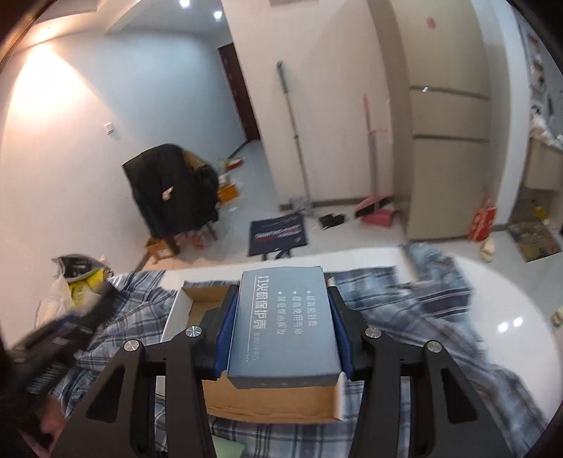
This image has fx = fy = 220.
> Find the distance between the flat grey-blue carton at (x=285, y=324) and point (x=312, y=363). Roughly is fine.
2 cm
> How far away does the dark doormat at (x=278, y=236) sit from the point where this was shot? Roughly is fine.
158 cm
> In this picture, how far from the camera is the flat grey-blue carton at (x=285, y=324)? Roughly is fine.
9 cm
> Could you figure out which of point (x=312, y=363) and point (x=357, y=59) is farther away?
point (x=357, y=59)
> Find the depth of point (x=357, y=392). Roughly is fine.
19 cm
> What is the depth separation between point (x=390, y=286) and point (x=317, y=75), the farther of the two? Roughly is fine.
82 cm
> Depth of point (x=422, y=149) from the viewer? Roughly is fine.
84 cm
